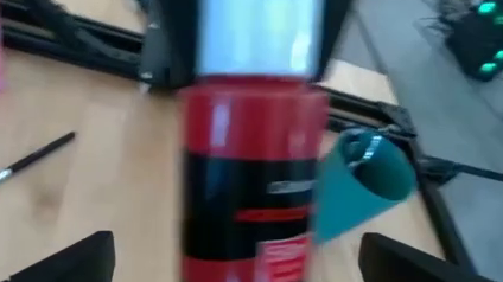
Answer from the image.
Q: how far are the fingertips from the bottle near 250,245? I need it in inches.

1.1 inches

